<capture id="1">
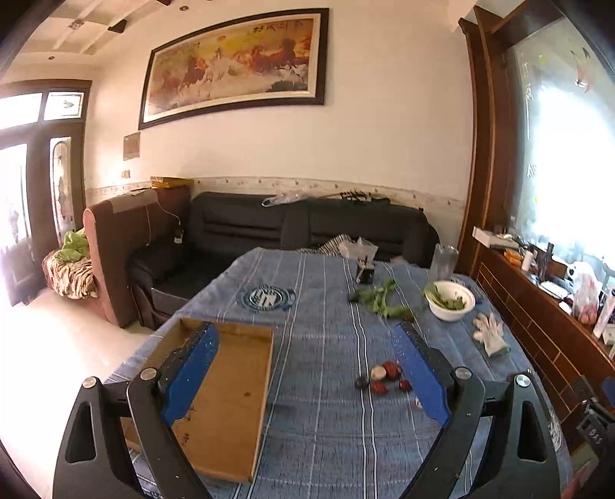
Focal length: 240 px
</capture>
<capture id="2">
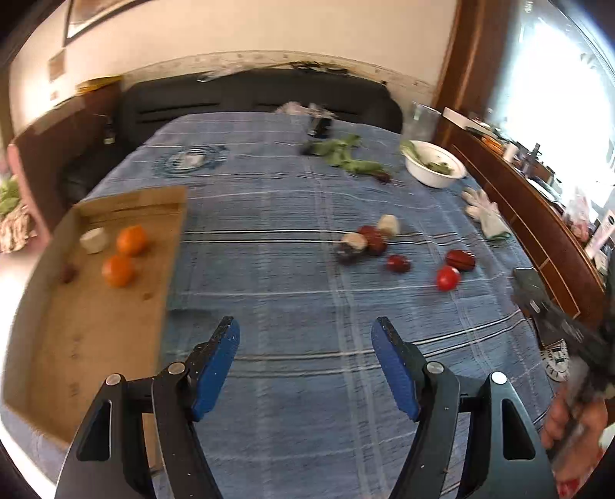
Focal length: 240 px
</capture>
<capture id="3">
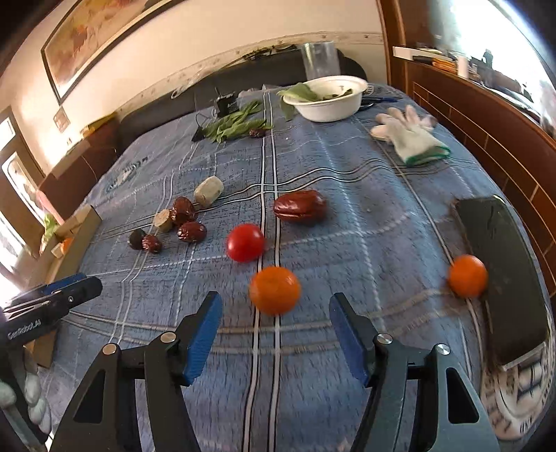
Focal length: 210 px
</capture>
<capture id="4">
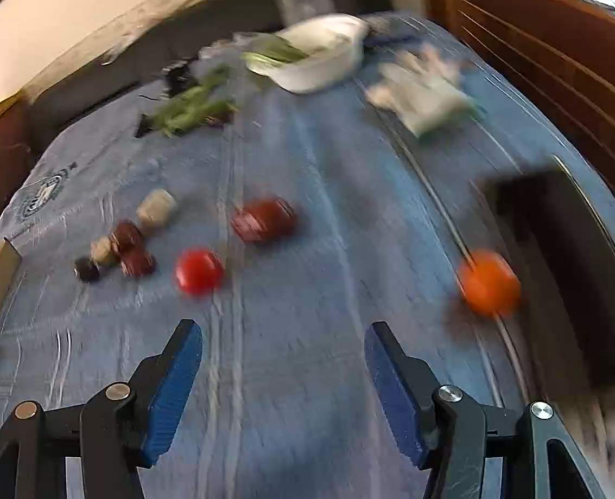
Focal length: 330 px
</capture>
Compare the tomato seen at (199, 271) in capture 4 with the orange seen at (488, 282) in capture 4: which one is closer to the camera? The orange.
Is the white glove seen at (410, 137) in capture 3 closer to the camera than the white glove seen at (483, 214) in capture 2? Yes.
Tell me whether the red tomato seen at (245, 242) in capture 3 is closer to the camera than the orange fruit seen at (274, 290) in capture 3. No.
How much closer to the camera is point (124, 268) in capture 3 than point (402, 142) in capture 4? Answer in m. 0.05 metres.
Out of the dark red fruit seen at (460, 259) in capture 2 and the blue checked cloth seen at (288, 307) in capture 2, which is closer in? The blue checked cloth.
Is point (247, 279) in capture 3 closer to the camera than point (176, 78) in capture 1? Yes.
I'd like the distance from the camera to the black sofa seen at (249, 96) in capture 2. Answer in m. 1.07 metres.
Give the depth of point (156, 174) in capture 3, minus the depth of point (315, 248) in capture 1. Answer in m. -1.16 metres.
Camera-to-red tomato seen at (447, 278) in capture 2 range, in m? 0.24 metres.
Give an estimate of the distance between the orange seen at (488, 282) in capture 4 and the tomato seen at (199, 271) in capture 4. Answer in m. 0.17 metres.
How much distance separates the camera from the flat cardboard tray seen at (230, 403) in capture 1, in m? 0.30 metres.
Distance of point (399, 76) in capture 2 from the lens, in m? 1.14 metres.
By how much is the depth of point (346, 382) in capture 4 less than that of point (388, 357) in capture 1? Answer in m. 0.27 metres.
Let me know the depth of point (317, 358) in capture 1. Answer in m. 0.43 metres.
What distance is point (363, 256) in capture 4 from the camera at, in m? 0.20 metres.
